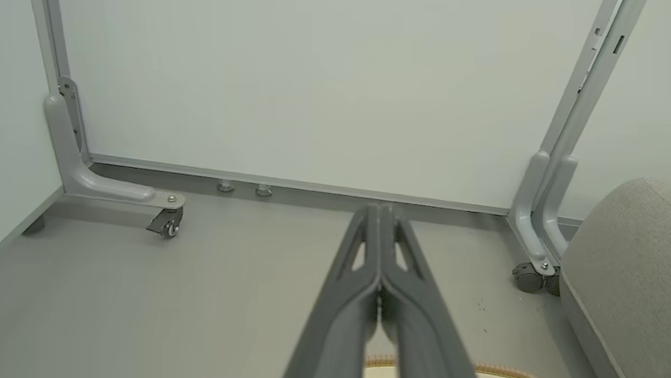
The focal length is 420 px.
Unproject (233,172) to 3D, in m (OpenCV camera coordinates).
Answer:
(-0.217, -0.035, 0.909)

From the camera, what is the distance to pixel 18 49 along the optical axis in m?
0.62

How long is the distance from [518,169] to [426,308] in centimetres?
91.6

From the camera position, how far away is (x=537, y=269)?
80.6cm

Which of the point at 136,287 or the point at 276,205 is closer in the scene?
the point at 136,287

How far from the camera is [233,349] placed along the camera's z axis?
25.23 inches

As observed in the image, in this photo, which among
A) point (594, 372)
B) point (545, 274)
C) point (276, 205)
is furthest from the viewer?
point (276, 205)

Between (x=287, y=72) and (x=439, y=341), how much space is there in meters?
0.78

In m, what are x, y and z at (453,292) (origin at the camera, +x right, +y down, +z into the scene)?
(0.231, 0.203, 0.797)

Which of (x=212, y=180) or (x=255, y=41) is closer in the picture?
(x=255, y=41)

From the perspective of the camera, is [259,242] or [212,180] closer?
[259,242]

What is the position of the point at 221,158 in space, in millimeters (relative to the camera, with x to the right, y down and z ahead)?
(-238, -63, 894)

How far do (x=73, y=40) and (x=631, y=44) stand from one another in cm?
103.6

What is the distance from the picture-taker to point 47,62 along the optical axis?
685 millimetres

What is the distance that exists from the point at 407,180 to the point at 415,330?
0.86m

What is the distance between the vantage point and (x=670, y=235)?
51.9cm

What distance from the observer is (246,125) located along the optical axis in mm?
851

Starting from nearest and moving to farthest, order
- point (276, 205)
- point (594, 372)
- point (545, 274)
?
point (594, 372)
point (545, 274)
point (276, 205)

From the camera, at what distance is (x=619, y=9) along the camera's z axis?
0.72 m

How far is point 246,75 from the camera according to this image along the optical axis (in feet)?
2.62

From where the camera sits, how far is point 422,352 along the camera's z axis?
0.07m

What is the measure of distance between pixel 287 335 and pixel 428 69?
1.780 feet

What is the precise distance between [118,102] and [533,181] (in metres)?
0.87
